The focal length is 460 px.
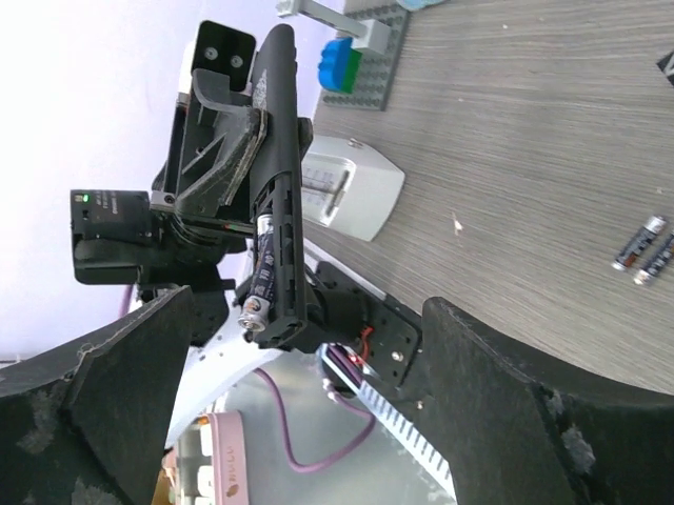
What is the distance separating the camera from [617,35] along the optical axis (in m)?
0.35

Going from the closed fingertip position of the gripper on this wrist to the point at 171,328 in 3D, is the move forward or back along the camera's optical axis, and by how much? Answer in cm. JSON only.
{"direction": "back", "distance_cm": 2.4}

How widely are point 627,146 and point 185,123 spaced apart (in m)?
0.31

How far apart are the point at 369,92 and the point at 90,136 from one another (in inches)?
14.80

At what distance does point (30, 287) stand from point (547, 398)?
0.73m

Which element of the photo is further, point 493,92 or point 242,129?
point 493,92

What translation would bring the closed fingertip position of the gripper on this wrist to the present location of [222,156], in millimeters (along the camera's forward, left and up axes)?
(73, 46, 65)

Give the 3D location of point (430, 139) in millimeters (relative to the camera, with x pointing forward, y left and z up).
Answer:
(489, -98, 120)

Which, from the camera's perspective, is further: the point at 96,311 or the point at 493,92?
the point at 96,311

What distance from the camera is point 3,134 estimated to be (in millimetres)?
544

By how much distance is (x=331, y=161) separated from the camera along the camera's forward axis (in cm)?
48.6

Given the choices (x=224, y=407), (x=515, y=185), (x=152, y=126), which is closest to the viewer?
(x=515, y=185)

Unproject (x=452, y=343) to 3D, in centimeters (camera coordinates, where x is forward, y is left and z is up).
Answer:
(11.6, -2.9, -2.3)

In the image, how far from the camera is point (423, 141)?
1.626 feet

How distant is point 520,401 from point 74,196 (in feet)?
1.03

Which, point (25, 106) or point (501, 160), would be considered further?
point (25, 106)

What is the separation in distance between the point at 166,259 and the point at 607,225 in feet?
1.09

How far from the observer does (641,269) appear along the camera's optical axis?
1.024 ft

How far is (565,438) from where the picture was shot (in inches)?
2.58

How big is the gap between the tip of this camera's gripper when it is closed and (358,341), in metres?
0.38

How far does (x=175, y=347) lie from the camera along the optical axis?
128 millimetres

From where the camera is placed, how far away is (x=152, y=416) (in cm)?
11.1

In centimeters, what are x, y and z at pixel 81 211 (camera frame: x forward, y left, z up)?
(30.0, 17.4, 2.8)

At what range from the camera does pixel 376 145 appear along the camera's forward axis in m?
0.56

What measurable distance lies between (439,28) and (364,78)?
0.364 feet

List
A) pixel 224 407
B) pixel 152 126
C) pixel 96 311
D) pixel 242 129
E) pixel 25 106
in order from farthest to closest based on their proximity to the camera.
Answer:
1. pixel 224 407
2. pixel 96 311
3. pixel 152 126
4. pixel 25 106
5. pixel 242 129

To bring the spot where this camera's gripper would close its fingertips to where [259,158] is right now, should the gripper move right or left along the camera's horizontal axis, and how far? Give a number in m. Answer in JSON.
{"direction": "left", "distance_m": 0.024}
